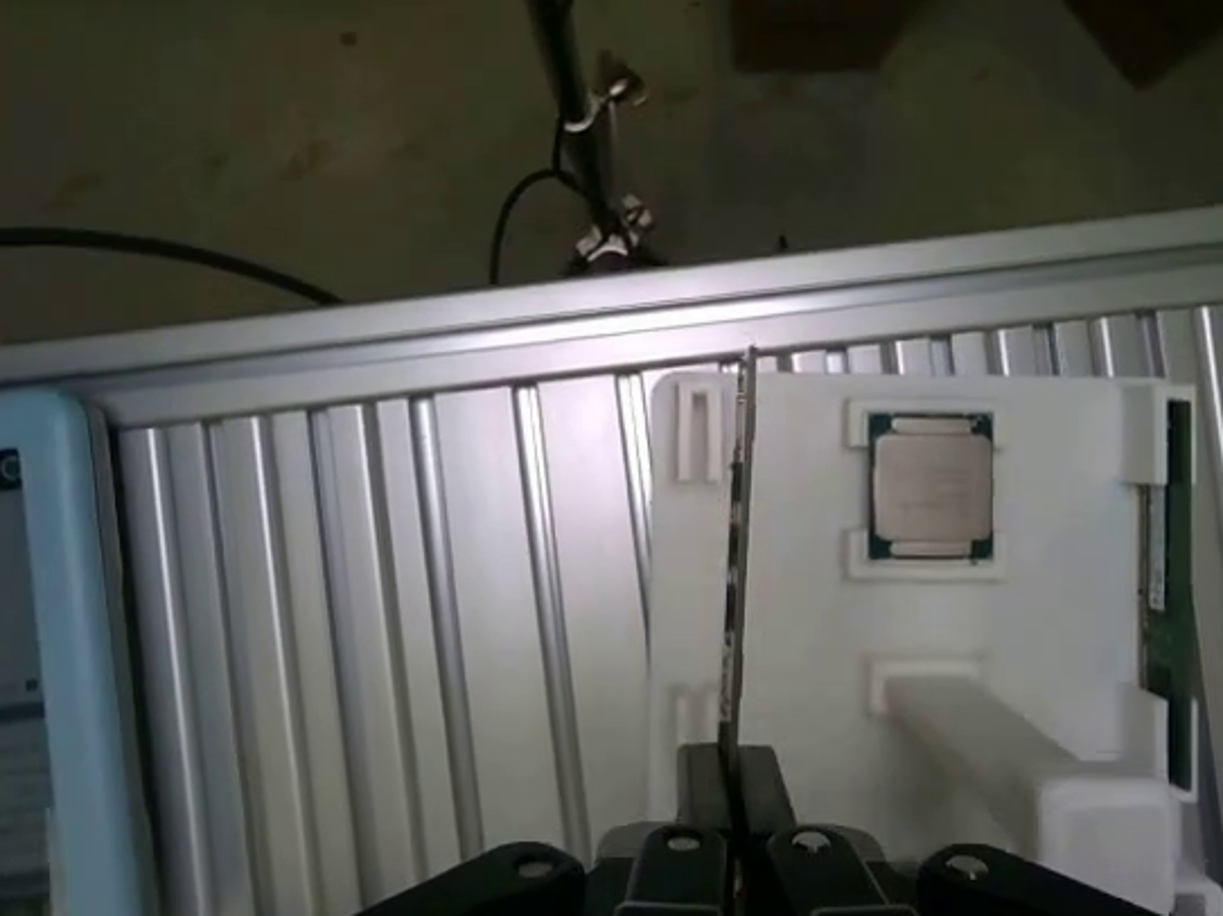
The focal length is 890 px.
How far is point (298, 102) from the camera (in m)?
1.226
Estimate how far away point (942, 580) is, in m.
0.328
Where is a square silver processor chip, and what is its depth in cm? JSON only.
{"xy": [933, 490], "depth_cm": 31.6}
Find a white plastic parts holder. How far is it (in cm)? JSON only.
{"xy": [808, 635], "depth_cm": 32.7}
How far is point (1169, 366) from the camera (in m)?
0.339
